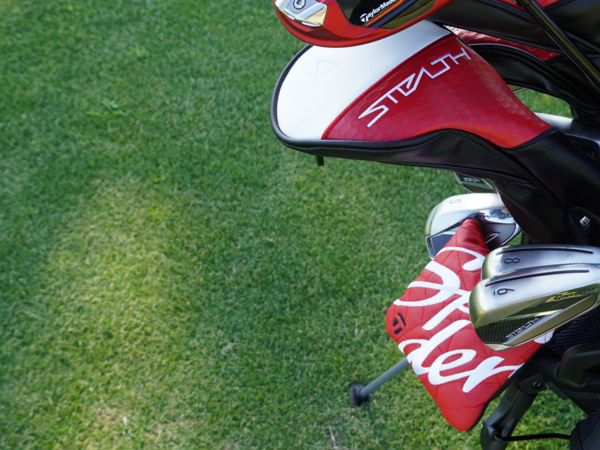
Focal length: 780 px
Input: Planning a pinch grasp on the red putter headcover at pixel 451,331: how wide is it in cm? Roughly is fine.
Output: approx. 11cm
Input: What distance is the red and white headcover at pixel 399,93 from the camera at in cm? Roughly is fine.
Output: approx. 39cm
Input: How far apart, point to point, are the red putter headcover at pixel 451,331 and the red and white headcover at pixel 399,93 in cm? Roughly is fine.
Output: approx. 17cm
